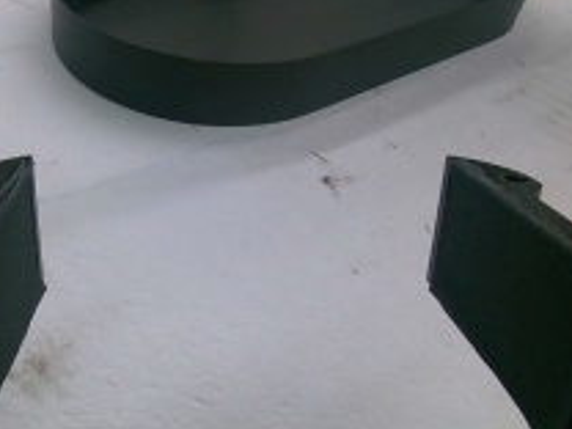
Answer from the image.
**Question:** Would you say the point at (248, 422) lies more than 10 centimetres from where the camera is?
**Answer:** Yes

**Question:** Find the depth of the point at (389, 72).
**Answer:** The camera is 29.3 centimetres from the point at (389, 72).

**Question:** Compute the depth of the point at (155, 402) in camera coordinates.
**Answer:** Approximately 15.6 centimetres.

**Question:** How much further away from here is the point at (435, 78) than the point at (17, 89)?
**Answer:** My estimate is 7.1 centimetres.

**Question:** The point at (345, 122) and the point at (452, 427): which is further from the camera?
**Answer:** My answer is the point at (345, 122).

**Question:** distance the point at (435, 78) and the point at (345, 122)
**Answer:** I get 7.1 centimetres.

